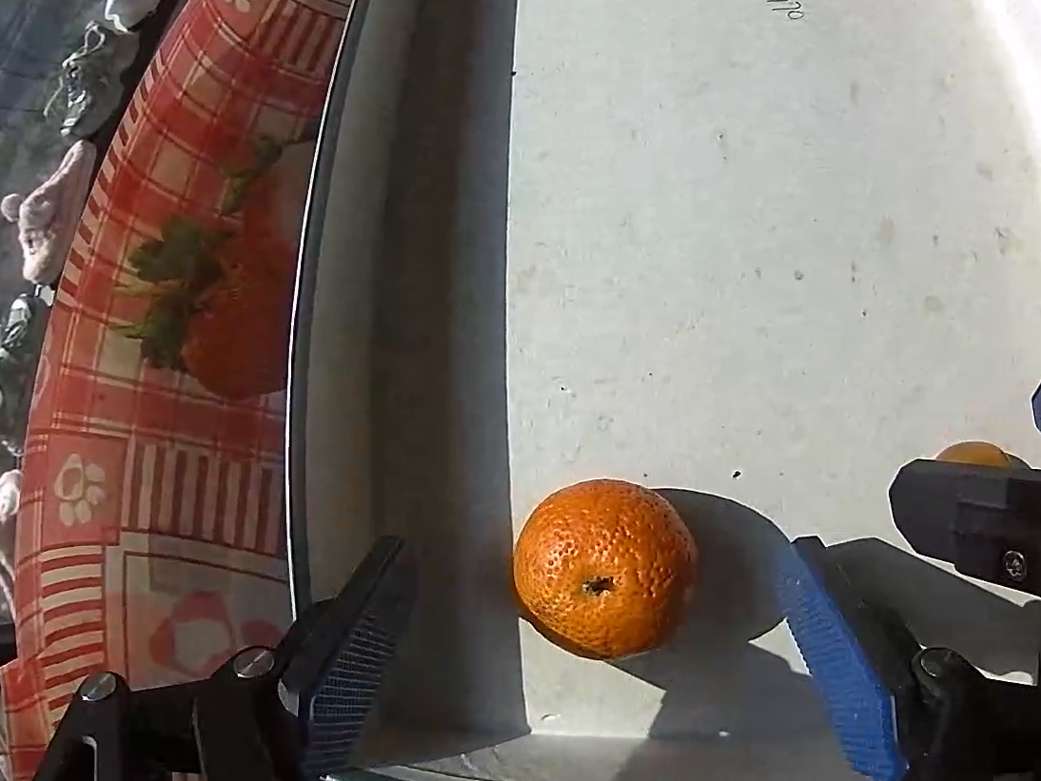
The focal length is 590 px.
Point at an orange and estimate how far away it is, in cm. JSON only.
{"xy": [604, 568], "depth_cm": 10.2}
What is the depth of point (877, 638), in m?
0.078
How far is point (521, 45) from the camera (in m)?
0.153
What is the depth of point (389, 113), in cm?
14.4
